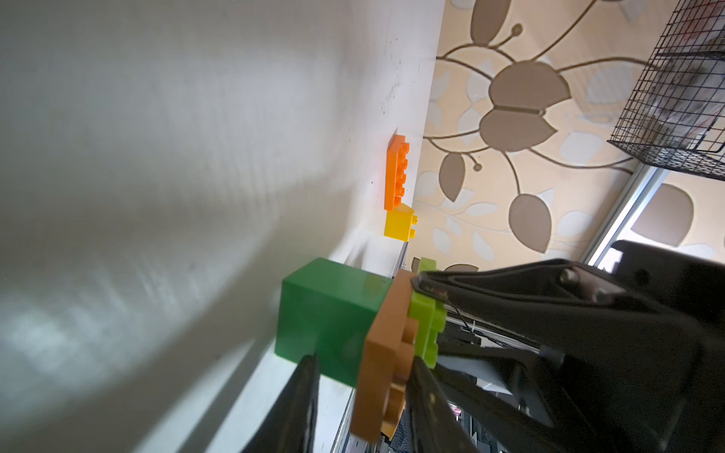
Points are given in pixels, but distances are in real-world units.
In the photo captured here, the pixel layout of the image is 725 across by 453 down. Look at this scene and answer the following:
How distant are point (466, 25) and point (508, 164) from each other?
0.859 ft

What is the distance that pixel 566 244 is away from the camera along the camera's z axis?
0.57m

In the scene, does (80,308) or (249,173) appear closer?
(80,308)

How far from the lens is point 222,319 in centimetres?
6.9

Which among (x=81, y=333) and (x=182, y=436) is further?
(x=182, y=436)

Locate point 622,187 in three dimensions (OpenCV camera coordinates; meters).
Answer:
(0.508, -0.070, 0.490)

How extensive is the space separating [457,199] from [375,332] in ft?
1.91

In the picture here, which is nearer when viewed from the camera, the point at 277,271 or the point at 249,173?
the point at 249,173

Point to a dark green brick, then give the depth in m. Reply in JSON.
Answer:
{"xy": [326, 310], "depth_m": 0.094}

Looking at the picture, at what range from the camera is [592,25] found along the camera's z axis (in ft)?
1.33

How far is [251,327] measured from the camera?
84mm

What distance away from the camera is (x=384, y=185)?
0.24 metres

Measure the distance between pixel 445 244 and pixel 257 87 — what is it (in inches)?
26.16

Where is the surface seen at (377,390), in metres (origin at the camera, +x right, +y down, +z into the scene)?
(0.004, 0.045, 0.074)

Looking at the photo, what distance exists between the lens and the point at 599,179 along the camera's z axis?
0.50 metres

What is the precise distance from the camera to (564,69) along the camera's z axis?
1.441 ft

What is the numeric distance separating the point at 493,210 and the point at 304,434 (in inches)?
24.43

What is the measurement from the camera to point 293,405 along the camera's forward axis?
2.70 inches
